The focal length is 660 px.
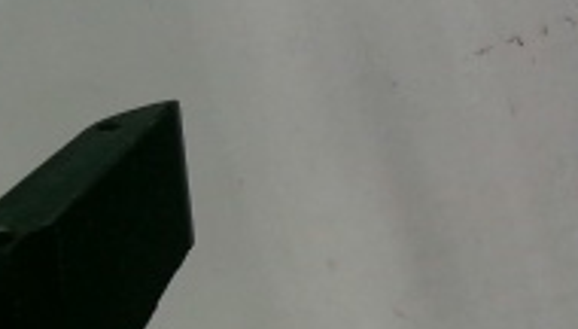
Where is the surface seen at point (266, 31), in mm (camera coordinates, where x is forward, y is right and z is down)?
(205, -6, -41)

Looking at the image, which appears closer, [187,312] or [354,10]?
[354,10]

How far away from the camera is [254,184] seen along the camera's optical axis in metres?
0.214

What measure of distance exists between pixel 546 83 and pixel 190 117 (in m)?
0.112

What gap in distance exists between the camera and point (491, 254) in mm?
209

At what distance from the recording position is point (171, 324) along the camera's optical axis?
0.225 metres

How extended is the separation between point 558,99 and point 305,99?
3.14 inches

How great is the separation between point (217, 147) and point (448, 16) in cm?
8.3

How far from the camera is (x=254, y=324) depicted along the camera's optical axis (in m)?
0.222

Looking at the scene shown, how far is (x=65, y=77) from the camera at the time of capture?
8.45 inches

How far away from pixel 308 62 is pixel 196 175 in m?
0.050

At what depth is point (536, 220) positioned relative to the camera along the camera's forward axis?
20.5cm

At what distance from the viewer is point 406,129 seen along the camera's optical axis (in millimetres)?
205

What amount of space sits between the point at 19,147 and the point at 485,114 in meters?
0.145

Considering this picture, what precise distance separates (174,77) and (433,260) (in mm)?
100

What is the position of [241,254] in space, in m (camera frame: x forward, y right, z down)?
(0.218, -0.014, 0.028)

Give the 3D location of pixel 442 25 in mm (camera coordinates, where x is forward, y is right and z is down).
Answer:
(198, 48, -43)

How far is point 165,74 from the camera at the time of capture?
21.1cm

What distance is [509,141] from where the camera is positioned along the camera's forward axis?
20.2 cm
